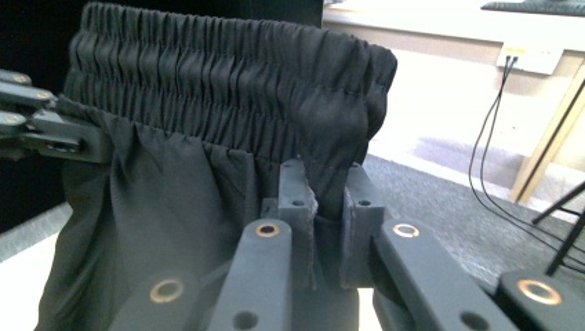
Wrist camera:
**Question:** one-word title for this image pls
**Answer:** Gripping

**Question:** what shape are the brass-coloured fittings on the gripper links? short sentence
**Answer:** They're round and ring-shaped.

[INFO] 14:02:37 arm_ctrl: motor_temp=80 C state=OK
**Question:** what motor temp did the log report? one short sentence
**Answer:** The log reported a motor temp of 80 C.

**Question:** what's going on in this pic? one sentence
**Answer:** Grey robot gripper fingers are holding up a piece of black clothing with a gathered elastic band in a room with a grey floor and a pale wall.

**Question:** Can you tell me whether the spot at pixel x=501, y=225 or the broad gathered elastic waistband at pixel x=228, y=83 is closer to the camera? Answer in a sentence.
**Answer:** Weighing the spot at pixel x=501, y=225 against the broad gathered elastic waistband at pixel x=228, y=83 for camera distance, the nearer is the broad gathered elastic waistband at pixel x=228, y=83.

